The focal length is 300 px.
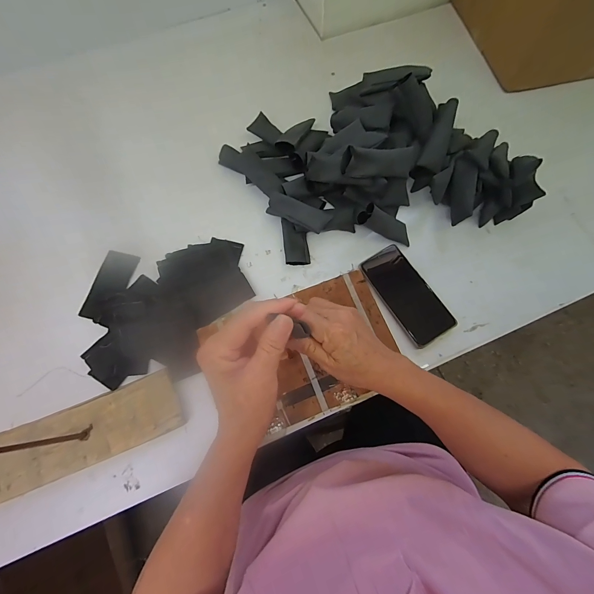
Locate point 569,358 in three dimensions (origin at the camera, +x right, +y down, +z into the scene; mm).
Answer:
(1076, 244, 1181)

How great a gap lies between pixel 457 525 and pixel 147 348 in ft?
1.423

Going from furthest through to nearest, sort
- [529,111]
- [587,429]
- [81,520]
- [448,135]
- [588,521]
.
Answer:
[587,429] > [529,111] > [448,135] > [81,520] > [588,521]

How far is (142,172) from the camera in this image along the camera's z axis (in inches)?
21.90

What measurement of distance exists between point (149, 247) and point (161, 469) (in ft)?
1.129

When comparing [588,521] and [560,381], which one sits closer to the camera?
[588,521]

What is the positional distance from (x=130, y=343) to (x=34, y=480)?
20.3cm

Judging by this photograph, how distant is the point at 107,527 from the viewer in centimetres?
90.3

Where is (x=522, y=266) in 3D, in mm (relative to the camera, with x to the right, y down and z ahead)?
(385, -52, 511)

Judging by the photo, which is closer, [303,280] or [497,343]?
[303,280]

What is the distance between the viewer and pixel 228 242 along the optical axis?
50.2cm

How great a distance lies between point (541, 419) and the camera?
114.1cm

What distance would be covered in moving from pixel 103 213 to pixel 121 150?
0.502 ft

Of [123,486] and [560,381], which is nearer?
[123,486]

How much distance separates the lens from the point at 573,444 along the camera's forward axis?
1.109m

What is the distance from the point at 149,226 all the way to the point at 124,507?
16.67 inches

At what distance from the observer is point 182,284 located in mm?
478

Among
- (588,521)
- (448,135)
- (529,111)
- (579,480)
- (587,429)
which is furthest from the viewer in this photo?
(587,429)

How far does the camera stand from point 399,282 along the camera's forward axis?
0.481 metres

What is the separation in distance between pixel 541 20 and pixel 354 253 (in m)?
0.536

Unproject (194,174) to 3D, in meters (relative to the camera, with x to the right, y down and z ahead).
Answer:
(-0.189, -0.226, 0.550)

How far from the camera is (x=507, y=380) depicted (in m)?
1.178

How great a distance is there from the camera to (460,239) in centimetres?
50.6
